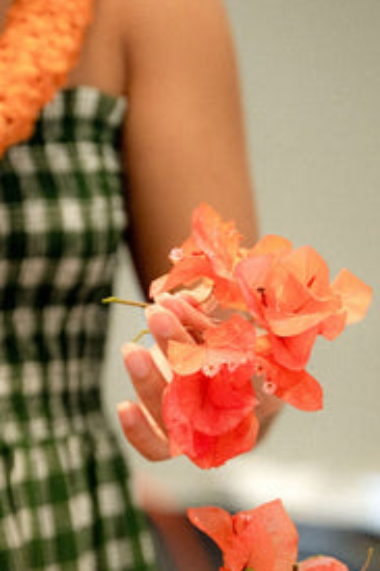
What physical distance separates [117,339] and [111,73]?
153 inches

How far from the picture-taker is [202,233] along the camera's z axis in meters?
0.66

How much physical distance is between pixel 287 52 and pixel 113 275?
4.12 metres

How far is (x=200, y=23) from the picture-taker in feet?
3.64

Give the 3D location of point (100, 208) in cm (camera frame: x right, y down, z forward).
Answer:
(-6, -5, 104)

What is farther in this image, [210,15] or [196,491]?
[196,491]

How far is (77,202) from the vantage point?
1041 mm

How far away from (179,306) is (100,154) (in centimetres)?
41

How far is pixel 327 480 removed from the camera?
443cm

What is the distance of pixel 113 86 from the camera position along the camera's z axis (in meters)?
1.09

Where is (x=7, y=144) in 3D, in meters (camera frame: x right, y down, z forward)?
(-0.12, -0.09, 1.02)

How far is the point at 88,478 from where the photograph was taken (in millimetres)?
1081

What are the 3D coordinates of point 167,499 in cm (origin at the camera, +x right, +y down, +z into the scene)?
(-6, 58, 428)

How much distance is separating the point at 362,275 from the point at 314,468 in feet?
2.18

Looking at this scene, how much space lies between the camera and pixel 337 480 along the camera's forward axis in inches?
176

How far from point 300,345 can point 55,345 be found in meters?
0.45

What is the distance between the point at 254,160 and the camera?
5133 millimetres

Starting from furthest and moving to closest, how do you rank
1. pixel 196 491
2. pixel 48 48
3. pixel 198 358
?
pixel 196 491, pixel 48 48, pixel 198 358

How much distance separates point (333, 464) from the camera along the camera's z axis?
527 centimetres

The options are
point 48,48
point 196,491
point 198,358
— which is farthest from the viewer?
point 196,491

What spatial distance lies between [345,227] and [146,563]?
13.8ft

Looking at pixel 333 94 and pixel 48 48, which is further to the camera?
pixel 333 94
